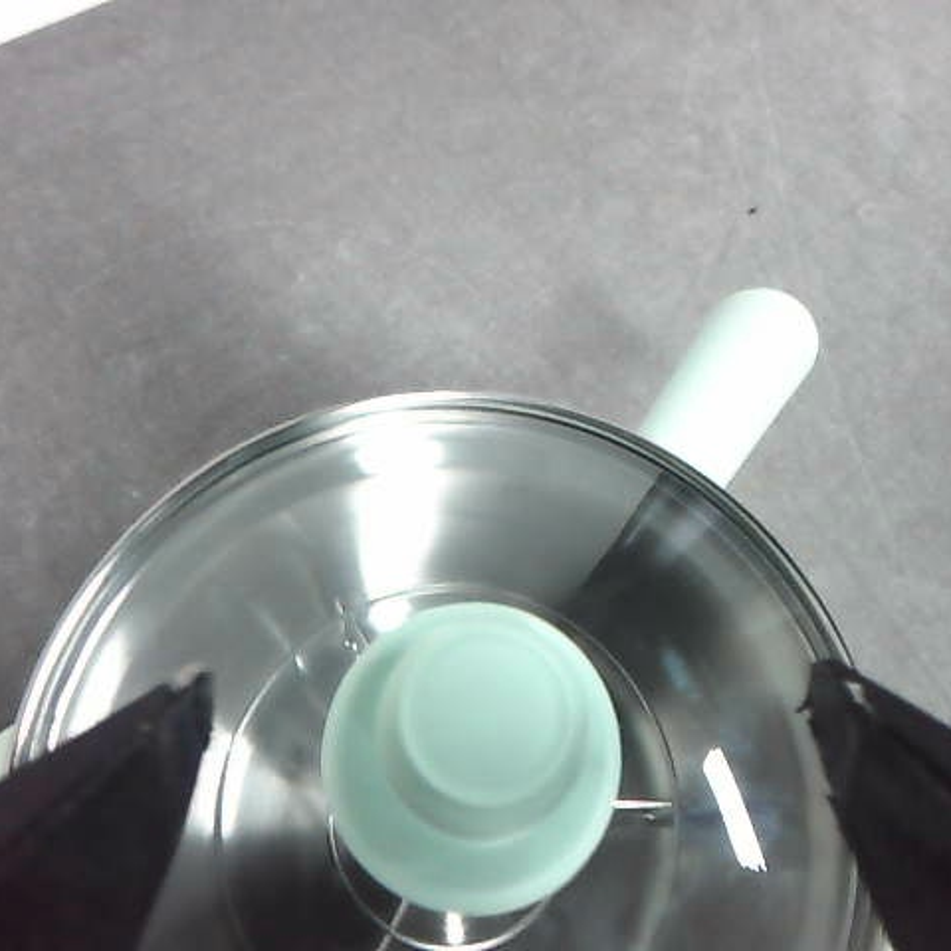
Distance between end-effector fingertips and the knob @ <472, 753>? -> About 1.2cm straight-line.
